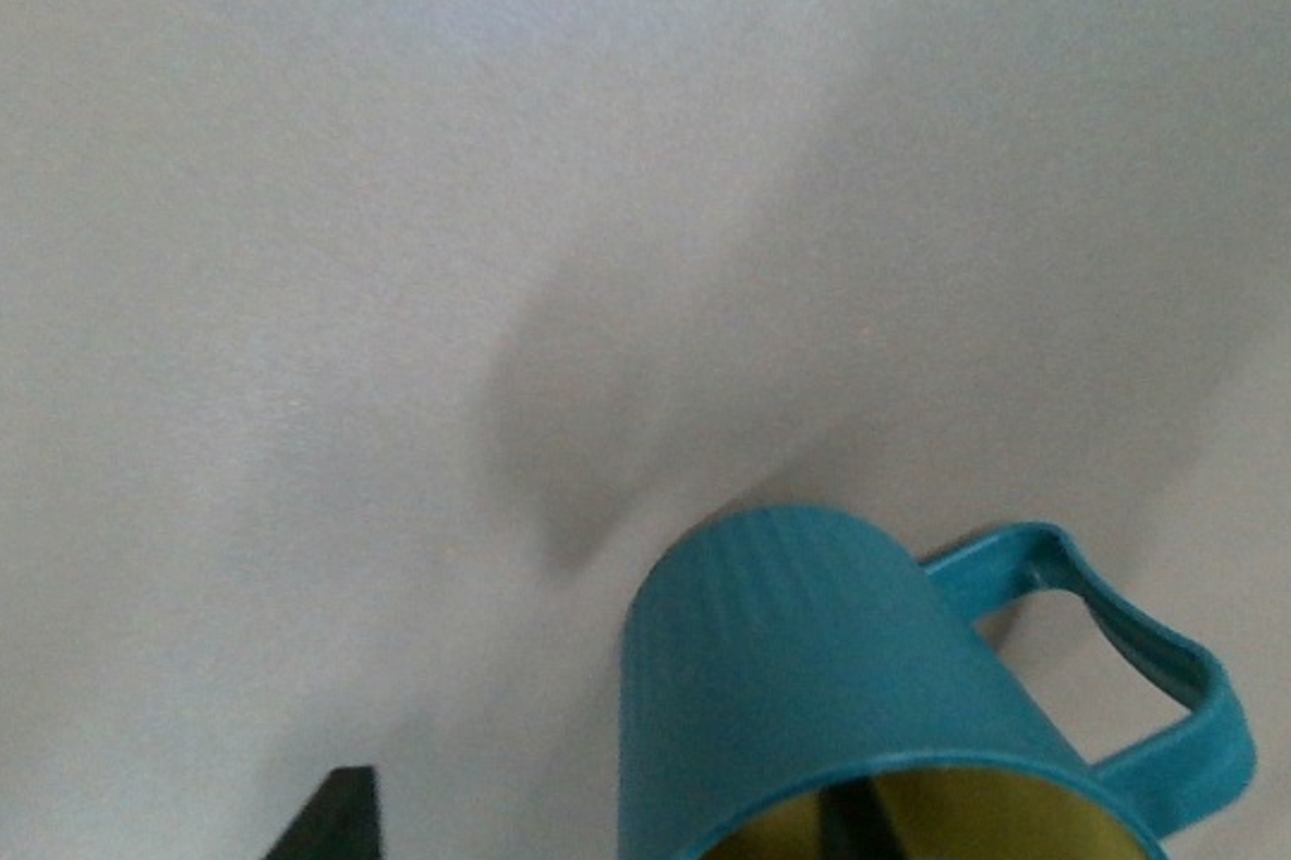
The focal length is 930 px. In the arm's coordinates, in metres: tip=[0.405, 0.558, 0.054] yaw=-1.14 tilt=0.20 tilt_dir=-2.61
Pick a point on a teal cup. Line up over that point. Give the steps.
Teal cup: at (803, 657)
Spot straight below the gripper: (607, 652)
Offset right in the image ≈ 0.032 m
Offset up in the image ≈ 0.034 m
Image right, in the arm's axes = (cos(yaw), sin(yaw)) = (cos(-1.14), sin(-1.14)) = (0.418, -0.909)
Image up, in the arm's axes = (-sin(yaw), cos(yaw)) = (0.909, 0.418)
Move = offset right × image right + offset up × image up = 0.032 × (0.418, -0.909) + 0.034 × (0.909, 0.418) = (0.044, -0.015) m
Goal = tip + move = (0.405, 0.558) + (0.044, -0.015) = (0.449, 0.543) m
Distance to move = √(0.044² + (-0.015)²) = 0.046 m
Lined up before moving (within 0.02 m)? 0.046 ≥ 0.02, so no
